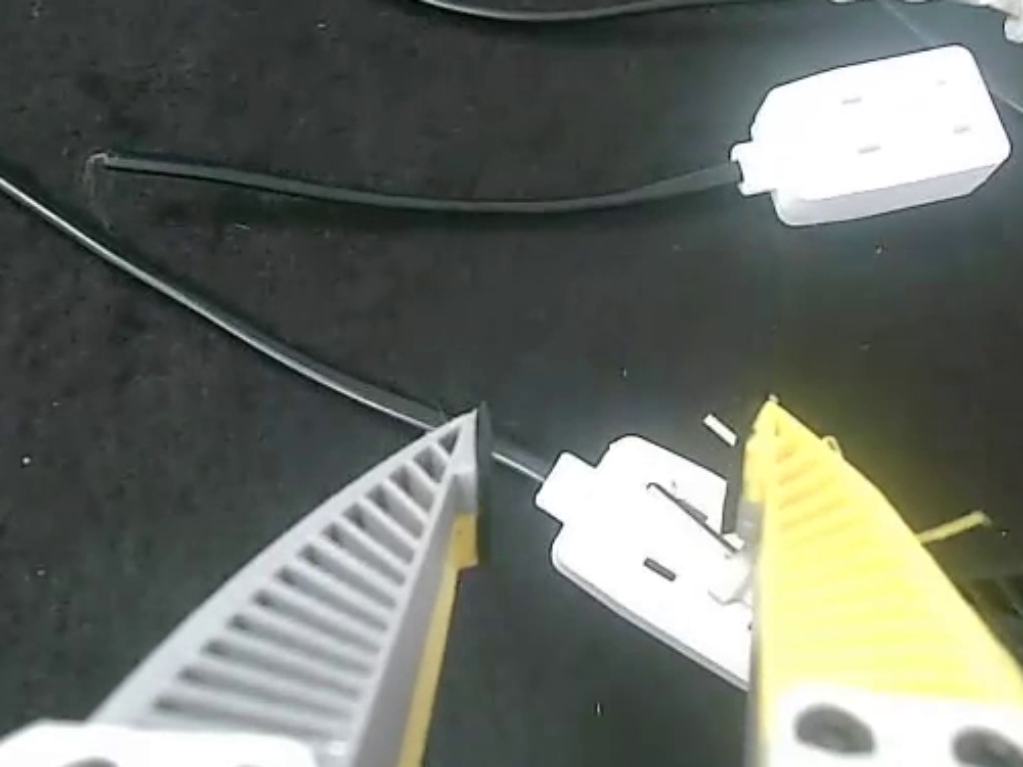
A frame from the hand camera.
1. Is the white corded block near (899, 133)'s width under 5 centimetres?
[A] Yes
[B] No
[A]
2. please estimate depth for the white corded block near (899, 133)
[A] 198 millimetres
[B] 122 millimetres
[A]
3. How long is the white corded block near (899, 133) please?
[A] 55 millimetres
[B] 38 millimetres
[A]
